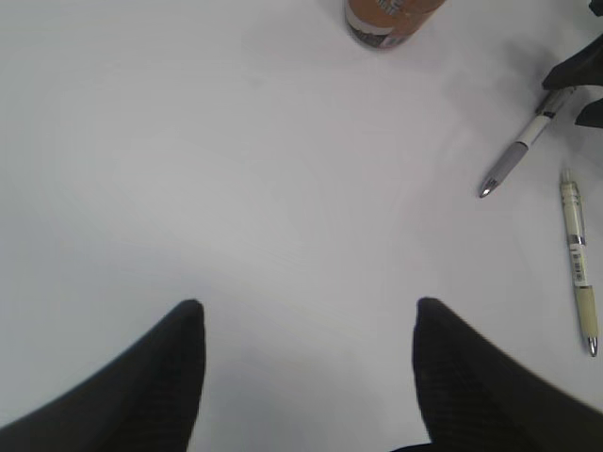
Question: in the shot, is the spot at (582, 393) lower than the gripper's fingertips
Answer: Yes

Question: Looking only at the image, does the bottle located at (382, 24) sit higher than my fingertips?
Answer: Yes

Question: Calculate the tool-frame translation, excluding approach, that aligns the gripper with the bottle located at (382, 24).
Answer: Right: 49 mm / up: 77 mm

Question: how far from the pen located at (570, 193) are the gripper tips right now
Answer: 319 mm

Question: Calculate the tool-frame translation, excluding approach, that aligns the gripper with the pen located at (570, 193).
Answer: Right: 203 mm / down: 44 mm

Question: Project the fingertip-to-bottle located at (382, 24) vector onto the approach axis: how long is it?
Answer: 231 mm

